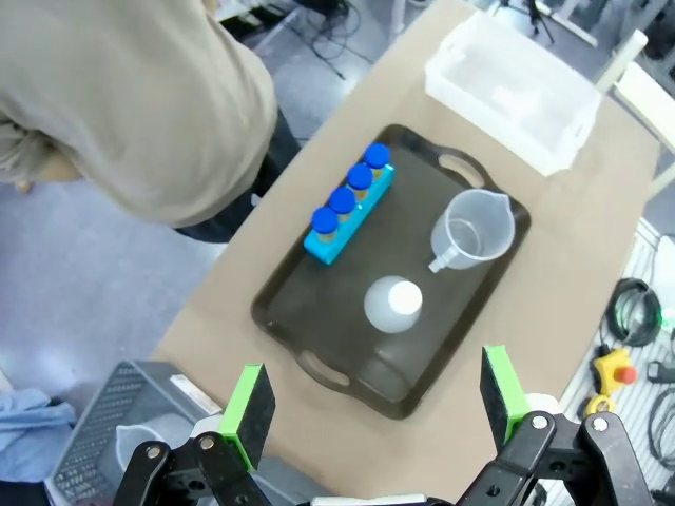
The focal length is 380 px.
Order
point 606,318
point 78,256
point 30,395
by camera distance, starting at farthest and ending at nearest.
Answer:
point 78,256 → point 30,395 → point 606,318

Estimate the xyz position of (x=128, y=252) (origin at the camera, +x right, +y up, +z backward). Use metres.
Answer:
(-0.959, 0.028, -1.541)

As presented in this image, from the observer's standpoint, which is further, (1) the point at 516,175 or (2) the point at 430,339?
(1) the point at 516,175

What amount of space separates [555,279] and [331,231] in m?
0.387

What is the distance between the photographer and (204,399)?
525 millimetres

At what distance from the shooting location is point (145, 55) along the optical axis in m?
0.378

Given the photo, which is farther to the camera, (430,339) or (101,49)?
(430,339)

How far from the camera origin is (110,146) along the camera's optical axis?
1.447 ft

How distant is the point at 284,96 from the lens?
1652mm

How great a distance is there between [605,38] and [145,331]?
9.780 ft

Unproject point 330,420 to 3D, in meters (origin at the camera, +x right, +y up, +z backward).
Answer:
(-0.017, -0.244, -0.547)

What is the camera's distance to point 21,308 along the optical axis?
4.940 feet

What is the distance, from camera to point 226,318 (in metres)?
0.577

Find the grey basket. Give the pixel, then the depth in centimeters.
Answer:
(100, 436), 49.8 centimeters

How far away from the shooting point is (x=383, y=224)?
1.941 ft

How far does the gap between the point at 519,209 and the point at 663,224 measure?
1727 mm

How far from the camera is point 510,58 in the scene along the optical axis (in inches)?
24.97

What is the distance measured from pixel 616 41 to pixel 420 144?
2227mm
